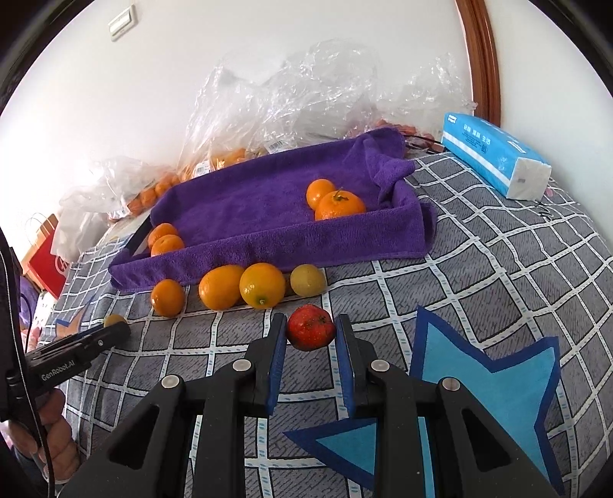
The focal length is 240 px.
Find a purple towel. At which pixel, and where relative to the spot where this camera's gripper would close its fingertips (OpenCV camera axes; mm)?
(268, 199), offset (-53, -113, 154)

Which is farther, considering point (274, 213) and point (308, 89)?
point (308, 89)

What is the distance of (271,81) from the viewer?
358mm

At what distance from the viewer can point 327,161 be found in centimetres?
31.7

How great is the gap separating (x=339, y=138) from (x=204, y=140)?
0.854ft

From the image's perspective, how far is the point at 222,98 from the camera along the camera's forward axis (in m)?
0.343

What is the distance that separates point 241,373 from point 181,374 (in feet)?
0.336

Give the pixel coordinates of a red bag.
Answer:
(48, 261)

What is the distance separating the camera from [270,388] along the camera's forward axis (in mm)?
70

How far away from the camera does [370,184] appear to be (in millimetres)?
256

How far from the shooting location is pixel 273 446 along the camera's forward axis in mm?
91

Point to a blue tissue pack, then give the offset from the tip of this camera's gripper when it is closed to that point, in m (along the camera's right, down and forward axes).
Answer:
[494, 157], offset (0.206, -0.154, 0.058)

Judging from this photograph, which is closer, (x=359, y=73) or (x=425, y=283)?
(x=425, y=283)

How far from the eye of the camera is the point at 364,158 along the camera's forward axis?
0.922 ft

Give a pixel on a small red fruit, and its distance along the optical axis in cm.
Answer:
[310,331], 10.6 cm

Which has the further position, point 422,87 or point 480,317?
point 422,87

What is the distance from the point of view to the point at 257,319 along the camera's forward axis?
0.161 meters

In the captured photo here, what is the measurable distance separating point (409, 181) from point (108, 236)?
1.936ft

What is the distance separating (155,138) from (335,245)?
550 millimetres

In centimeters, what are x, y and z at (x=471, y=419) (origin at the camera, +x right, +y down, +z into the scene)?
(5.0, 4.9, 4.8)

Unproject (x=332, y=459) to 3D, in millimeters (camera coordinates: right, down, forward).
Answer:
(10, 93, 82)
